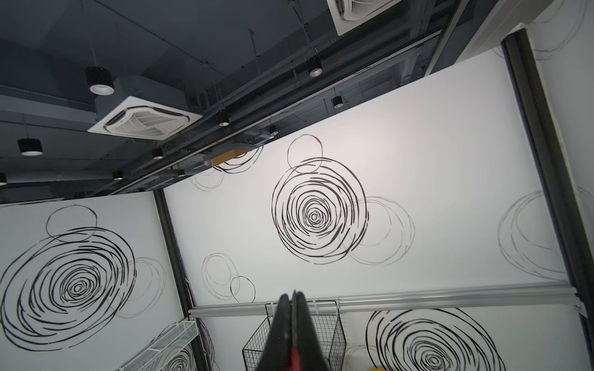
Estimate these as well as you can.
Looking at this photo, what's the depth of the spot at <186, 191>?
88.6 centimeters.
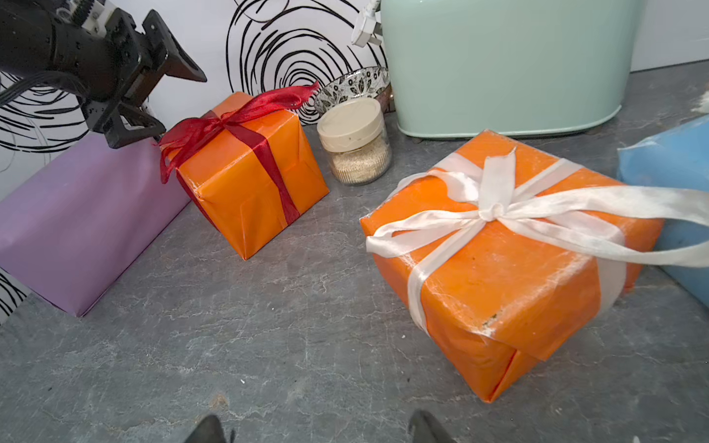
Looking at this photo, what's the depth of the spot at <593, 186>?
22.1 centimeters.
